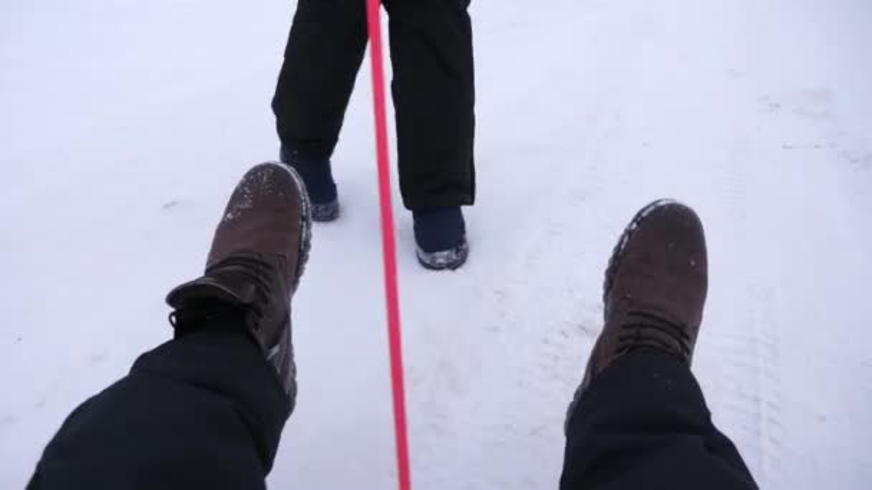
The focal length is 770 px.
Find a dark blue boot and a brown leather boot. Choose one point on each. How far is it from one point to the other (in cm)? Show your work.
Dark blue boot: at (316, 184), depth ~ 112.3 cm
Brown leather boot: at (253, 267), depth ~ 82.3 cm
Gap in the image plane ~ 11.4 cm
Depth gap = 112.3 - 82.3 = 30.0 cm
Total distance = sqrt(gap in the image plane**2 + depth gap**2) = sqrt(11.4**2 + 30.0**2) = 32.1 cm
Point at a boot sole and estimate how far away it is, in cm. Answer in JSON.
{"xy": [626, 239], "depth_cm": 93.2}
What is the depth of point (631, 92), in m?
1.522
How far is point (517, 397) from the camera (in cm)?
90.7
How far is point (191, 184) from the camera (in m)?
1.233
